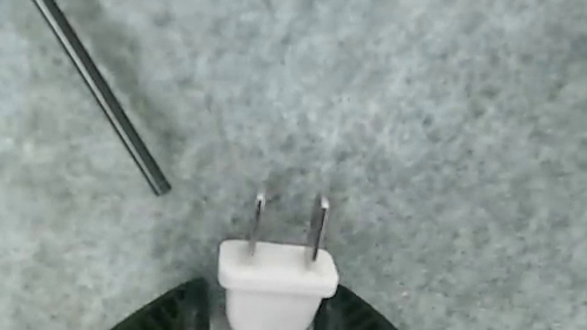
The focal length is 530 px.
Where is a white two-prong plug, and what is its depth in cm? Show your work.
Pixel: (278, 284)
Opposite edges: (226, 303), (333, 292)
Apparent size = sqrt((333 - 226)**2 + (303 - 292)**2) = 108 px
Physical size ~ 2.2 cm
Distance from the camera = focal length * physical size / apparent size = 530 * 2.2 / 108 = 10.8 cm
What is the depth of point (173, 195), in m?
0.117
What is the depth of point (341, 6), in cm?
10.6
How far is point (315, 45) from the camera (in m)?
0.109
